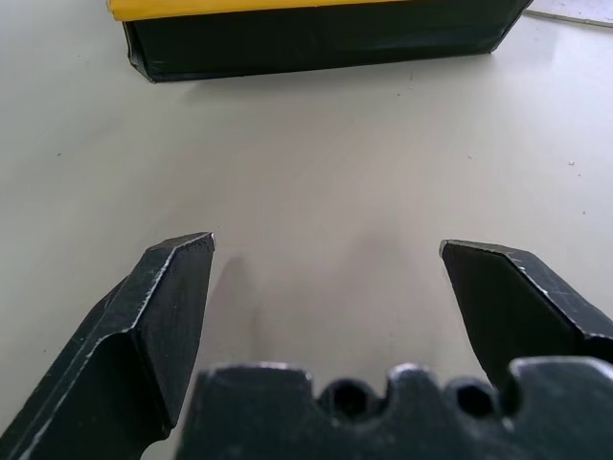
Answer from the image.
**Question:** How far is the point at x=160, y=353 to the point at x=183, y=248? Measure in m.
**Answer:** 0.023 m.

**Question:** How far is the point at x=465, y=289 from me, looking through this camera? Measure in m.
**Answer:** 0.091 m.

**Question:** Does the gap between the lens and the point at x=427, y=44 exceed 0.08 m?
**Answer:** Yes.

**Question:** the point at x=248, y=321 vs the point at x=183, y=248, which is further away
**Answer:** The point at x=248, y=321.

